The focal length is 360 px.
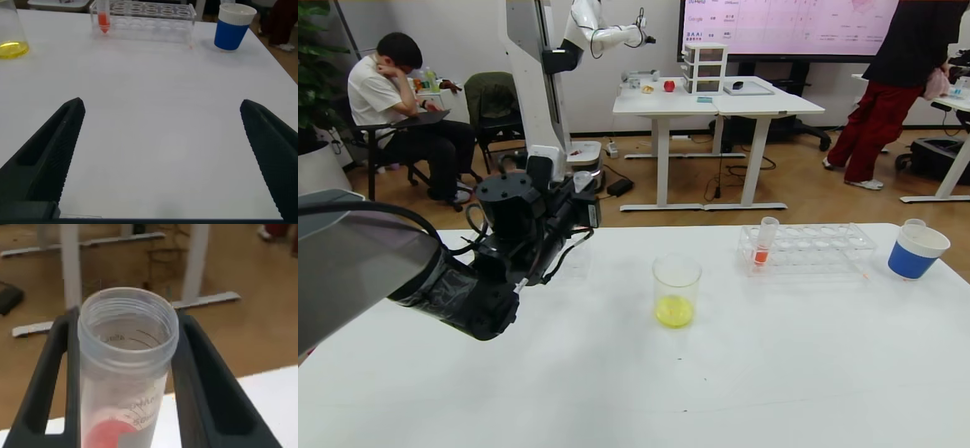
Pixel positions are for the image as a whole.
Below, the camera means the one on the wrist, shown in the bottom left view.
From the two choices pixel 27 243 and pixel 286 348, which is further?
pixel 27 243

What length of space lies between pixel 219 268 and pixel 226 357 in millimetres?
882

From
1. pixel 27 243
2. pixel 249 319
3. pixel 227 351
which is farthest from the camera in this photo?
pixel 27 243

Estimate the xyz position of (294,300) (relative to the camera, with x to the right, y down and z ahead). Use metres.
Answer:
(0.751, -0.189, 2.044)

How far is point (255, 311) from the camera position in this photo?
193.4 centimetres

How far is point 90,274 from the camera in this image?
219.3 cm

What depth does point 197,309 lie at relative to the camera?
1913 mm

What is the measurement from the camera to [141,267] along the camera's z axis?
2298mm

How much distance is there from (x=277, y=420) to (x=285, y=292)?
186.6 centimetres

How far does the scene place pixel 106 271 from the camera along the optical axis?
7.275 feet

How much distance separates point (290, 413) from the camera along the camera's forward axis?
1.258 ft

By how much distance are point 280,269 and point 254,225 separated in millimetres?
774

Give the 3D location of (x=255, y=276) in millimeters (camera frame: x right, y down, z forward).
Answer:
(616, -351, 2254)

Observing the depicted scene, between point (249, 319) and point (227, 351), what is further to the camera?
point (249, 319)

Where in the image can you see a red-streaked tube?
(120,400)

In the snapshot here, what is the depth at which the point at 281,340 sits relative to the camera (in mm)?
1738

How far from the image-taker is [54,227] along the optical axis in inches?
111.47

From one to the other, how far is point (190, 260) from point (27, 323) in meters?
0.840
